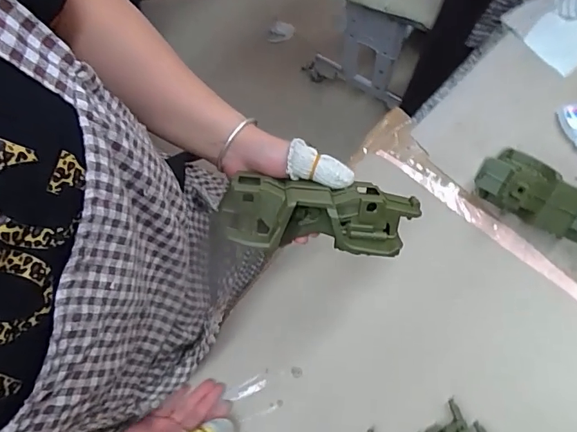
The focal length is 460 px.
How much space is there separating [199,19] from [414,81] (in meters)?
0.815

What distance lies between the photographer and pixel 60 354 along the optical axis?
25.6cm

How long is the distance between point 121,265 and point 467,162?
0.521 m

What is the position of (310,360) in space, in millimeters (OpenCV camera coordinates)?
(28, 185, 589)

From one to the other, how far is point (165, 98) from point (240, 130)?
7.2 cm

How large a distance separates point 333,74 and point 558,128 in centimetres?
90.0

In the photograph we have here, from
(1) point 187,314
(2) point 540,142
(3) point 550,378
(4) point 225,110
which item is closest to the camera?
(4) point 225,110

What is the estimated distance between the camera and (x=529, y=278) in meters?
0.576

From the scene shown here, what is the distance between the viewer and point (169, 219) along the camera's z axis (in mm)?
346

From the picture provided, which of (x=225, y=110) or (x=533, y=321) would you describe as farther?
(x=533, y=321)

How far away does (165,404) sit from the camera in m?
0.571

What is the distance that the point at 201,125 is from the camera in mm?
437

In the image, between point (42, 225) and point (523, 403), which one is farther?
point (523, 403)

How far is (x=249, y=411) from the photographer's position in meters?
0.577

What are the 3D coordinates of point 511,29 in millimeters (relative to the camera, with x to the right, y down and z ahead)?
(351, -293, 703)

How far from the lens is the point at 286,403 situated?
577 millimetres

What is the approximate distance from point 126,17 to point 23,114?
21.8 centimetres

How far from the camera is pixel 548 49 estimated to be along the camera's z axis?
2.257ft

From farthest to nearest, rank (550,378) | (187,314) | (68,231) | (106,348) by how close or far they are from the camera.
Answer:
1. (550,378)
2. (187,314)
3. (106,348)
4. (68,231)

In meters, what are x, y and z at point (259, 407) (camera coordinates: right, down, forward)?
(-0.036, 0.239, 0.578)

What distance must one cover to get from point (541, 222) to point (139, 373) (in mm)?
513

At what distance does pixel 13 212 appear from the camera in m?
0.226

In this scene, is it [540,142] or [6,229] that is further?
[540,142]
